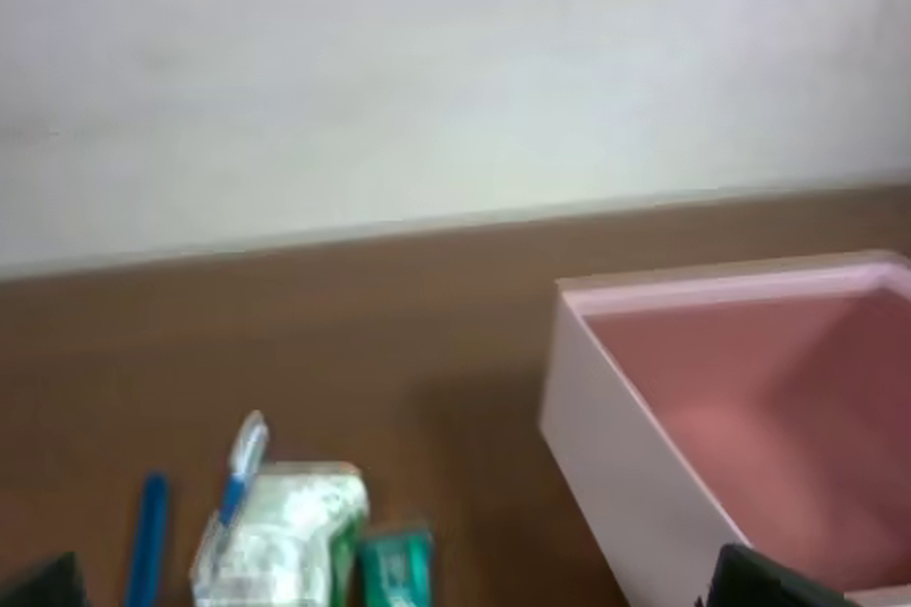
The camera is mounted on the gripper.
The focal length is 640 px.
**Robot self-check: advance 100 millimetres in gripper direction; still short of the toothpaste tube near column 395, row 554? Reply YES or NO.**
YES.

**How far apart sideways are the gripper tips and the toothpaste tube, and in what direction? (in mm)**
Left: 3 millimetres.

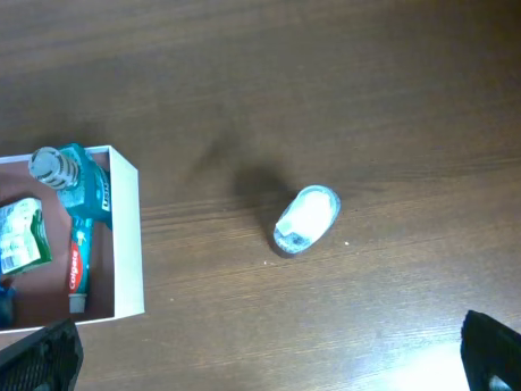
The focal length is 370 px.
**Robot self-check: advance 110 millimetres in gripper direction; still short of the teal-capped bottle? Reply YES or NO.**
YES.

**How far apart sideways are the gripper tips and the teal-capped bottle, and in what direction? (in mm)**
Left: 172 millimetres.

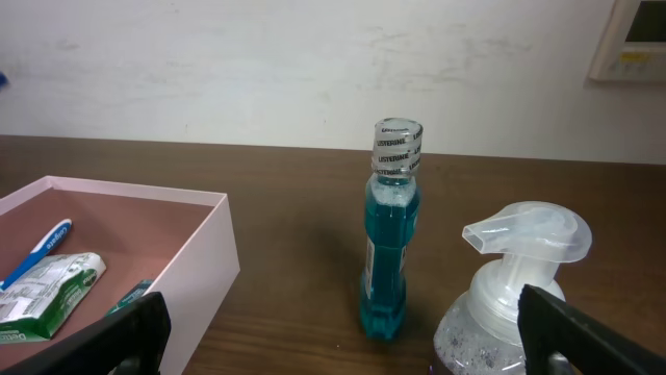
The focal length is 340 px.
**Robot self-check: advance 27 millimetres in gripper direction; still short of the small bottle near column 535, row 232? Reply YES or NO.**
YES.

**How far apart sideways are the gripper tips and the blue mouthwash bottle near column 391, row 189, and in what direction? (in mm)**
Right: 39 millimetres.

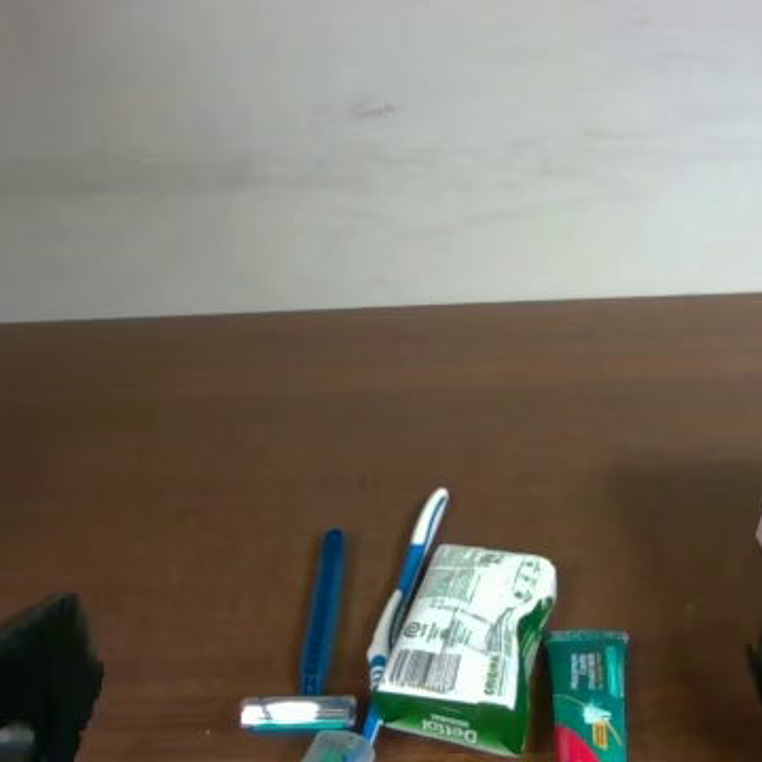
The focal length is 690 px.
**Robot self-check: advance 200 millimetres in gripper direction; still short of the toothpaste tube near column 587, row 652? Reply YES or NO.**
NO.

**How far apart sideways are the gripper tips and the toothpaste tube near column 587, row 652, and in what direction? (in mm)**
Right: 65 millimetres.

